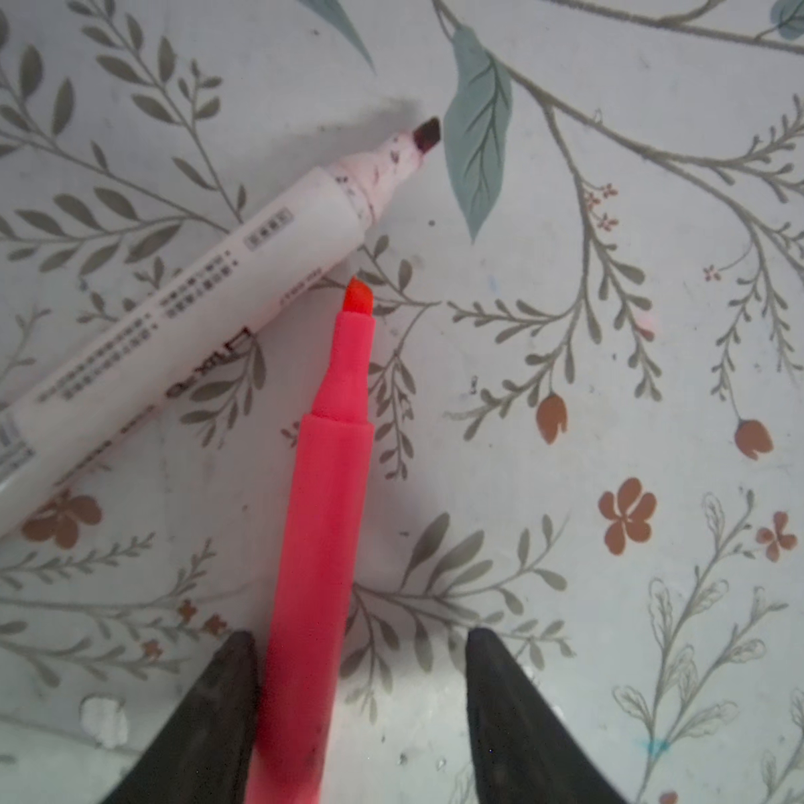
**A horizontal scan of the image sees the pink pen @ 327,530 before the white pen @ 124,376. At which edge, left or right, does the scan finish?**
left

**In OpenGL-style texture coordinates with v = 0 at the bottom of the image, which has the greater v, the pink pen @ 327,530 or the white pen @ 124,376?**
the white pen

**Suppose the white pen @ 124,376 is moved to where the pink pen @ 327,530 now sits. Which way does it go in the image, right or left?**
right

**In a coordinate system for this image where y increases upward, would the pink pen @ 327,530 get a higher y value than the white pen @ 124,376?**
no

